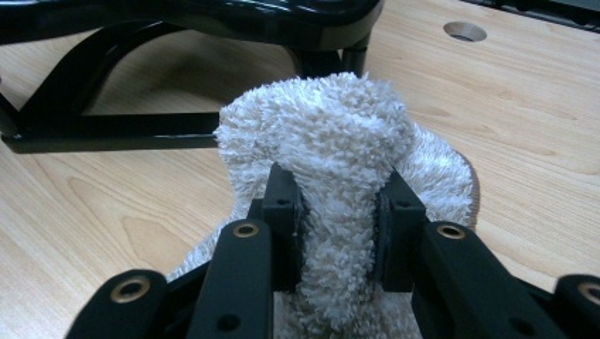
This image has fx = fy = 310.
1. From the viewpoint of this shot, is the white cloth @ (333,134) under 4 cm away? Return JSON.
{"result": false}
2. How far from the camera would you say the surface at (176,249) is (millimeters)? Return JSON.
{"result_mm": 188}
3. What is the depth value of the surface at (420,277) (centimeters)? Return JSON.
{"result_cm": 7.2}
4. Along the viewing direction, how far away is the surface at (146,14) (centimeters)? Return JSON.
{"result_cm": 16.8}
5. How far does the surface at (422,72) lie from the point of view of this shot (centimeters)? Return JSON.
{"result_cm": 31.3}
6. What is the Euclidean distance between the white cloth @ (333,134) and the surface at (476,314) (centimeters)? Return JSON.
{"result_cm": 5.8}
